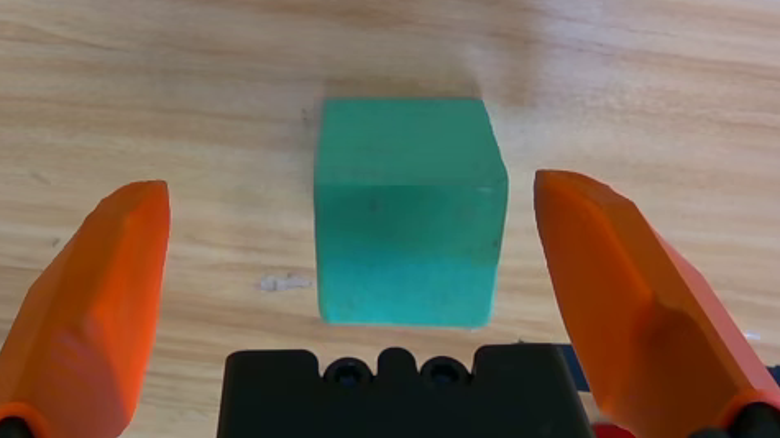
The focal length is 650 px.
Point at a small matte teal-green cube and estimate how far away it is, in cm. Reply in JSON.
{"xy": [409, 184], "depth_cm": 13.2}
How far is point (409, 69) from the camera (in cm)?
16.1
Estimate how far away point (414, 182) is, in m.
0.13
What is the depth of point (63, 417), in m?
0.09
